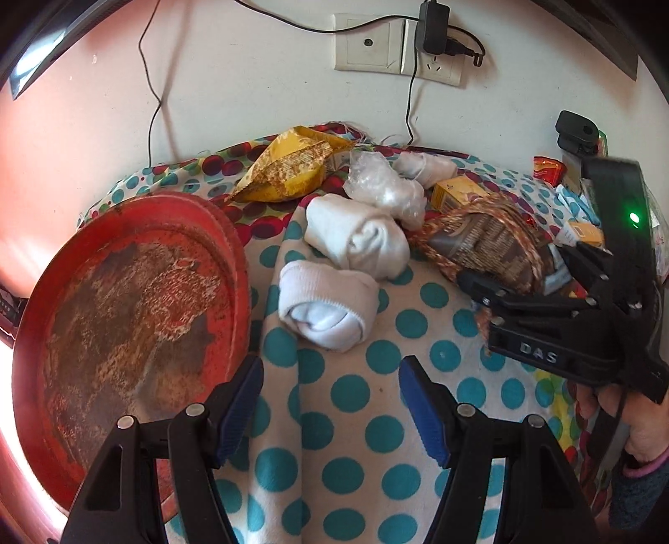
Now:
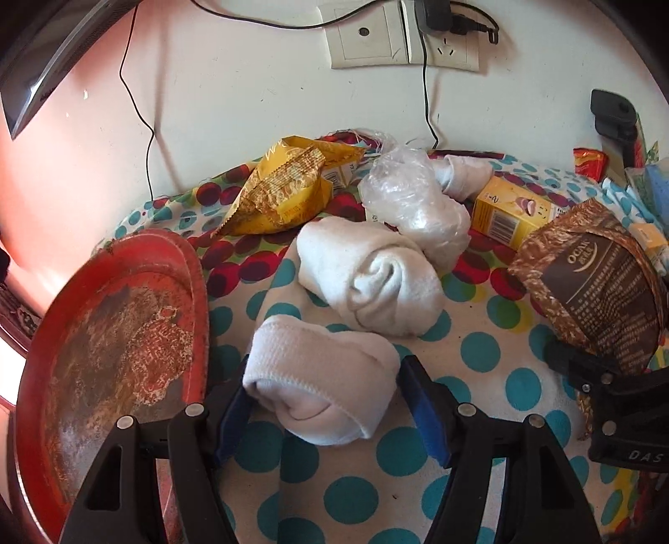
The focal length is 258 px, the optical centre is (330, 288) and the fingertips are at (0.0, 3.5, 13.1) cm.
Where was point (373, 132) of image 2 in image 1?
[360, 125]
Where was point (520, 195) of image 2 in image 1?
[475, 191]
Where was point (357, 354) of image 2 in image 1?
[358, 282]
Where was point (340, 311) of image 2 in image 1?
[340, 259]
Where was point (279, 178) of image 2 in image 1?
[292, 160]
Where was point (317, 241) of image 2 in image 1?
[324, 210]
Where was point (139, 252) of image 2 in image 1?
[149, 212]
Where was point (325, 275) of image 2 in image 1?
[330, 233]
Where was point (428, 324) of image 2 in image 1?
[398, 271]
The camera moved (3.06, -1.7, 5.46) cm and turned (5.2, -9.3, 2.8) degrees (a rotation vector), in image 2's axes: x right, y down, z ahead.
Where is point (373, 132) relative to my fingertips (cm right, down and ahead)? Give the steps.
Same point in image 1: (360, 125)
Lens distortion: too large to triangulate
Depth ≈ 26.2 cm
Right of the camera ≈ 5.2 cm
Down from the camera ≈ -18.6 cm
From the fingertips = (right, down, depth) - fingertips = (5.2, -18.6, 26.2) - (0.0, 3.5, 13.1) = (5.2, -22.1, 13.1) cm
Would the fingertips close on that exact spot? no
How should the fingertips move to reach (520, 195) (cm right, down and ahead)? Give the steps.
Same point in image 1: (475, 191)
Lens distortion: too large to triangulate
Depth ≈ 15.1 cm
Right of the camera ≈ 15.0 cm
Down from the camera ≈ -7.3 cm
From the fingertips = (right, down, depth) - fingertips = (15.0, -7.3, 15.1) - (0.0, 3.5, 13.1) = (15.0, -10.8, 2.0) cm
Would the fingertips close on that exact spot? no
